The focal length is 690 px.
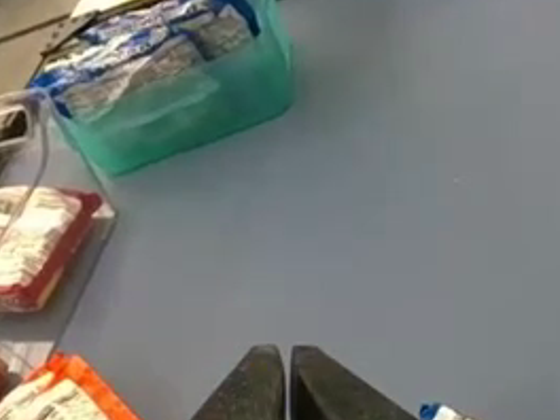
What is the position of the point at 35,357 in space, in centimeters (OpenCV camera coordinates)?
(-16.3, 9.8, 43.9)

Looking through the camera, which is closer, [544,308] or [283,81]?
[544,308]

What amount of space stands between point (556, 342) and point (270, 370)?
0.25 meters

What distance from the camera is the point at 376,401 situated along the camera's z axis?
84 millimetres

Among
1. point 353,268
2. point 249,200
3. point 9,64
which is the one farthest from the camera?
point 9,64

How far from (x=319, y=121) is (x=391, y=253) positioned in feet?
0.47

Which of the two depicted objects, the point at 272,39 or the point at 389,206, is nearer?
the point at 389,206

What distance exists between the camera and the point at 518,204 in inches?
14.77

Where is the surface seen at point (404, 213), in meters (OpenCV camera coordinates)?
(0.070, 0.002, 0.403)

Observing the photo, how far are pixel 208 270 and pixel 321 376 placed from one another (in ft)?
1.14

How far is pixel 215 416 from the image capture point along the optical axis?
0.08m

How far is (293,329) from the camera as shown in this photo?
1.229 ft

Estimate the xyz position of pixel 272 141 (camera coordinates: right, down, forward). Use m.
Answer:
(-0.007, -0.049, 0.503)

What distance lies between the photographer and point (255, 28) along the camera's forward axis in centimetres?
49.6

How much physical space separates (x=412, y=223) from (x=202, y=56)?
0.20 m

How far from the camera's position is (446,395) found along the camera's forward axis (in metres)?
0.31

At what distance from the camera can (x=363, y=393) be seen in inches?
3.39

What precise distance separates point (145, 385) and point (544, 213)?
0.24m

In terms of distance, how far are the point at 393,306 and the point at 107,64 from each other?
26.8cm

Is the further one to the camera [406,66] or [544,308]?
[406,66]

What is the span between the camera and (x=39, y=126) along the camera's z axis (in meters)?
0.68

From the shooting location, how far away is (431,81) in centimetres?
47.8

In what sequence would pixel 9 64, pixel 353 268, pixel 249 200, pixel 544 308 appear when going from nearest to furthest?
pixel 544 308
pixel 353 268
pixel 249 200
pixel 9 64
